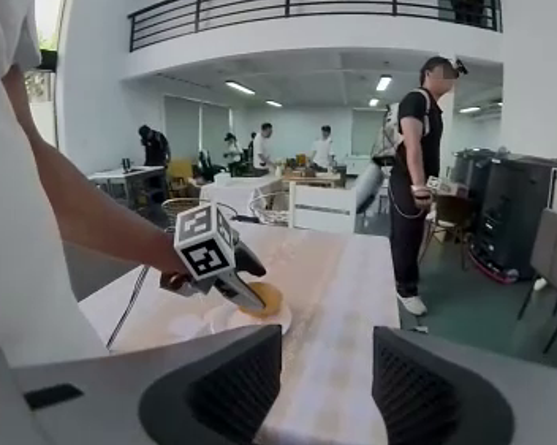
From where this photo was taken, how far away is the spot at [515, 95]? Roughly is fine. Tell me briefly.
Its depth is about 6 ft.
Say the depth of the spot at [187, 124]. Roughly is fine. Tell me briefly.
The camera is 19 ft from the spot at [187, 124].
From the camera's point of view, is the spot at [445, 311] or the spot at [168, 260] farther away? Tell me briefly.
The spot at [445, 311], by depth.
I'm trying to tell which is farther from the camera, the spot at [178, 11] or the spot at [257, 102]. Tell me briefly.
the spot at [257, 102]
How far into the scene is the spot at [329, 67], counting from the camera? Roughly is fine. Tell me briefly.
The depth is 12 ft.
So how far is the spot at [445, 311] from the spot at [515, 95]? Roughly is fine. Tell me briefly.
Approximately 9 ft.
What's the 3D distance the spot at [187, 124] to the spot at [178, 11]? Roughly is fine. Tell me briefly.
Roughly 9 ft.
